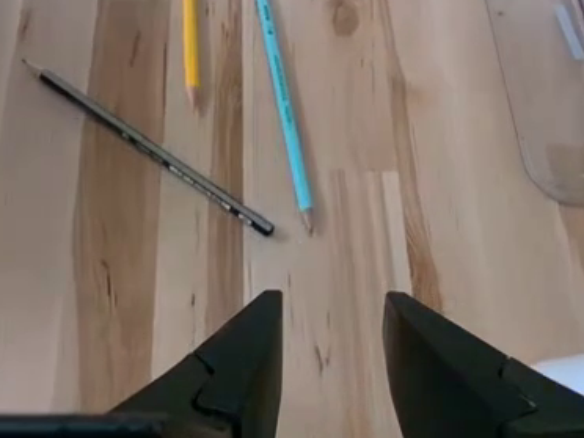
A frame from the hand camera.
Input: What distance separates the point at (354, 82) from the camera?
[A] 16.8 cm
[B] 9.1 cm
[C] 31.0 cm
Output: C
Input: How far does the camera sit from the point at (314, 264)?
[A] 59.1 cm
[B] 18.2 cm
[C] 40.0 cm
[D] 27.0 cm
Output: D
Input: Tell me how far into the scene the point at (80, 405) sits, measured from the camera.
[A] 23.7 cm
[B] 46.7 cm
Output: A
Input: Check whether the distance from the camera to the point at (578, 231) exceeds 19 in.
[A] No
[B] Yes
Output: A
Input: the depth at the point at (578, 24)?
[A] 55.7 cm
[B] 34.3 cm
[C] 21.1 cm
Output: B
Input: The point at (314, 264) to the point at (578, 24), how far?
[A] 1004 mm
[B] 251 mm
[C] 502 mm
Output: B
